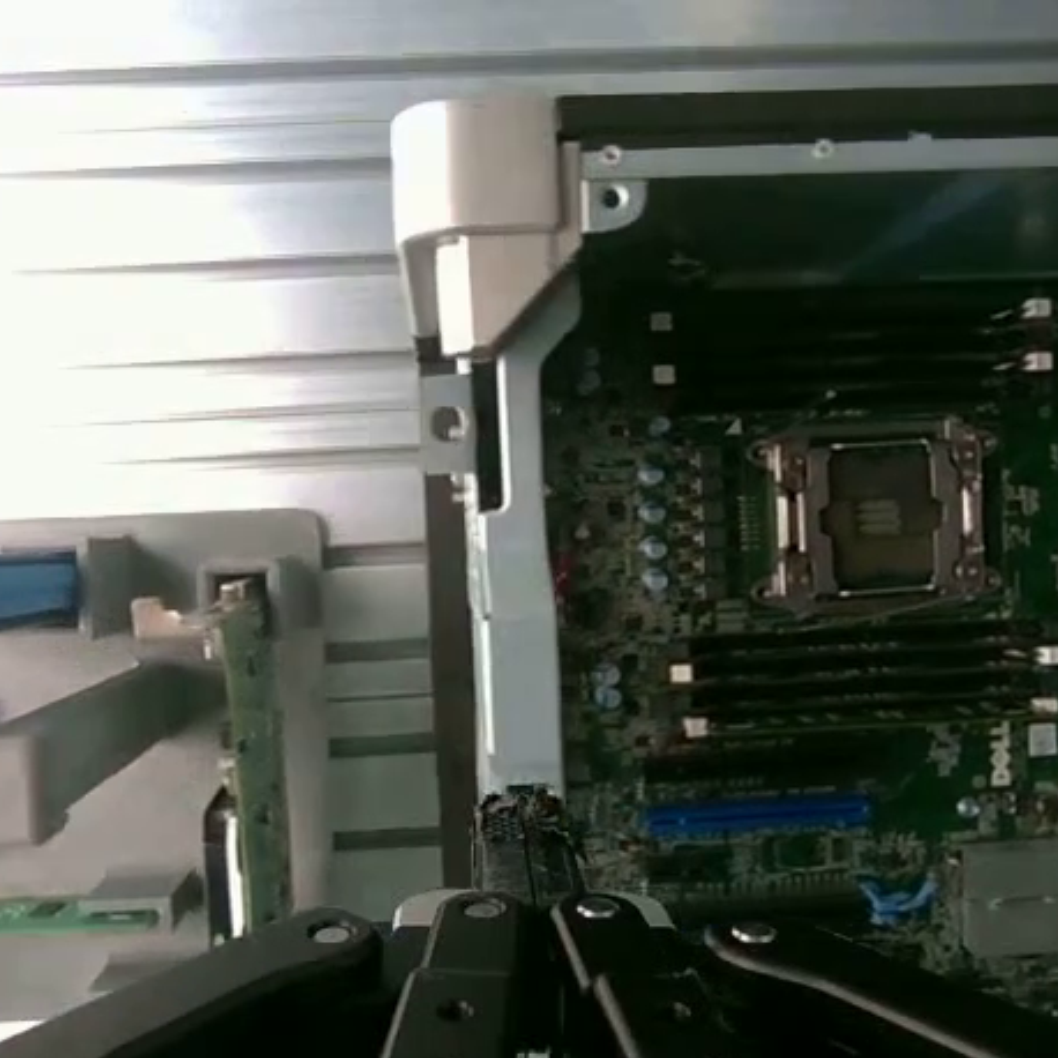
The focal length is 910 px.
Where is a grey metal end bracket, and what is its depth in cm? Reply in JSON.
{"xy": [486, 174], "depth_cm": 20.4}
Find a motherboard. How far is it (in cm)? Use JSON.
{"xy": [881, 537], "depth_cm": 35.9}
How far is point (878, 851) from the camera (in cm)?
36.8
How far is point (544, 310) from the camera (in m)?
0.22
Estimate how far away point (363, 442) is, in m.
0.37
